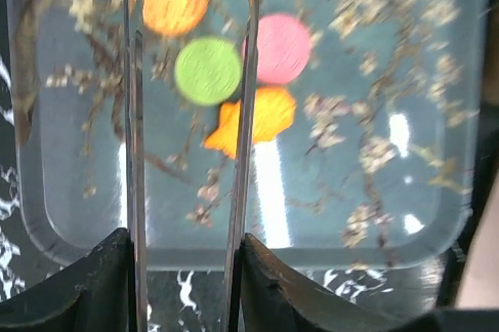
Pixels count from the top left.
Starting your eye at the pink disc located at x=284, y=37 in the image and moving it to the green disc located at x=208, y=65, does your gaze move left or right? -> Left
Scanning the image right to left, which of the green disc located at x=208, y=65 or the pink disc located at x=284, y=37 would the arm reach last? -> The green disc
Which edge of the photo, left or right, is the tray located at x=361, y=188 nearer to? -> Right
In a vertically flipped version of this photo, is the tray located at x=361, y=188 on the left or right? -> Right
